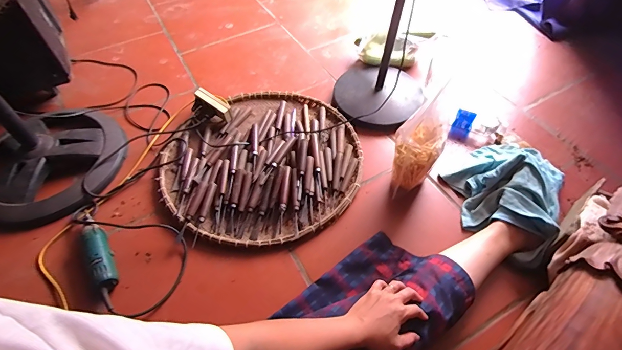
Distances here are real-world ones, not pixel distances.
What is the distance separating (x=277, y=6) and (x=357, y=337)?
1.376 m

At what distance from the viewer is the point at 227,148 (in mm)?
950

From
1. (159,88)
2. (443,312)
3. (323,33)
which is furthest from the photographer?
(323,33)

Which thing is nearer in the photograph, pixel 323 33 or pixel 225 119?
pixel 225 119

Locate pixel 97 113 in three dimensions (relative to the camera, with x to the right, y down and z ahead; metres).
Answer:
(-0.643, -0.184, 1.050)

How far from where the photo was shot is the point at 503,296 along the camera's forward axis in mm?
713

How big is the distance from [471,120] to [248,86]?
69.4 centimetres

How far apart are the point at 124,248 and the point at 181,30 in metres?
0.910

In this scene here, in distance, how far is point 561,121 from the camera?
3.318ft

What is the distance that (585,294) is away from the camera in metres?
0.526

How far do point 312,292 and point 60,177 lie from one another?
0.723 metres

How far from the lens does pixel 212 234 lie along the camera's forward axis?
800mm

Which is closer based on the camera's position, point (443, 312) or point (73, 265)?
point (443, 312)

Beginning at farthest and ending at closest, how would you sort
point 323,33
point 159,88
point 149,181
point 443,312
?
point 323,33
point 159,88
point 149,181
point 443,312

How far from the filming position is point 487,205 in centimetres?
81.5

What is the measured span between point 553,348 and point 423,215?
0.398 meters

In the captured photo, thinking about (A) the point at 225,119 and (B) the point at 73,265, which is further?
(A) the point at 225,119

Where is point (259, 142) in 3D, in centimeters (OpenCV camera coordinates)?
(-14.4, -9.0, 97.1)

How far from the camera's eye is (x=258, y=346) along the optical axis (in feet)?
1.217

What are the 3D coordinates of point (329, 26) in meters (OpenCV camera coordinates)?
(0.071, -0.582, 1.366)

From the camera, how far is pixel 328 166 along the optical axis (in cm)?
90.7

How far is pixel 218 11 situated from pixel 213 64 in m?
0.373

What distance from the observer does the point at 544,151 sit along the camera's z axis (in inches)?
37.34
